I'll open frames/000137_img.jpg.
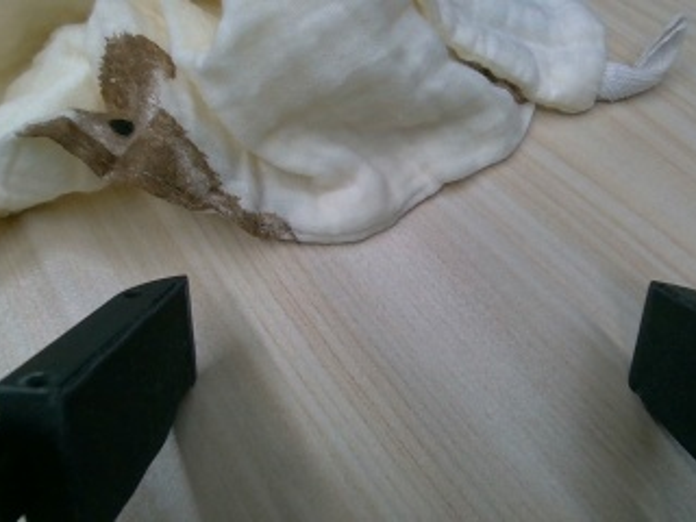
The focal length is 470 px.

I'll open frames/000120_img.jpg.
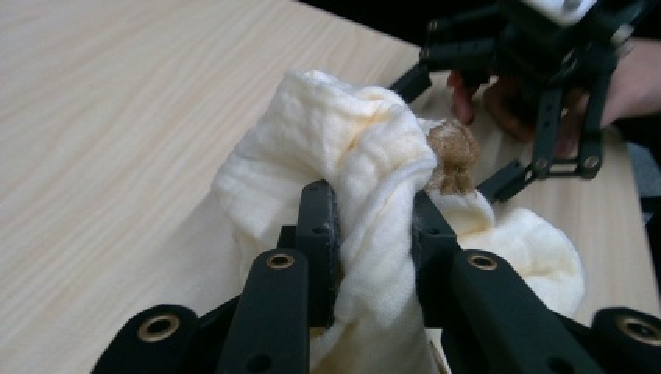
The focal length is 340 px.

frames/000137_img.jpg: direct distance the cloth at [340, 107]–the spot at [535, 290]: 6.0 centimetres.
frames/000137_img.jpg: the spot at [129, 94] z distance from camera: 10.0 centimetres.
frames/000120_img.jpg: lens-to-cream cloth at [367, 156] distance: 9.4 centimetres.
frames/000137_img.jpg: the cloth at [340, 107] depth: 10.7 centimetres.
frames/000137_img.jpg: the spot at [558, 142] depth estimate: 12.5 centimetres.
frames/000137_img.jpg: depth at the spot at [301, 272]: 11.0 centimetres.
